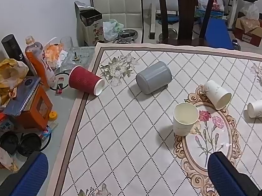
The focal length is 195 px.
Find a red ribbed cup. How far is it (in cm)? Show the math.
Location: (86, 81)
Edge pixels: (69, 73), (102, 90)
Apparent span = sqrt((102 - 69)**2 + (90 - 73)**2) = 37 px
Real span ~ 12.9 cm
Depth = focal length * real span / apparent span = 195 * 12.9 / 37 = 68.0 cm
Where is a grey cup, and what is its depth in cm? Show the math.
Location: (154, 76)
Edge pixels: (139, 87), (169, 68)
Apparent span = sqrt((169 - 139)**2 + (87 - 68)**2) = 36 px
Real span ~ 12.1 cm
Depth = focal length * real span / apparent span = 195 * 12.1 / 36 = 65.5 cm
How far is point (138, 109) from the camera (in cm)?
63.4
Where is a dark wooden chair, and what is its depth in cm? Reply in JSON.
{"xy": [185, 5], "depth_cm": 123.6}
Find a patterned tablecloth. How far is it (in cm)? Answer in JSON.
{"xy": [125, 166], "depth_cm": 51.4}
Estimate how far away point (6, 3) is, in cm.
55.1
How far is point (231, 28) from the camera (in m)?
2.085
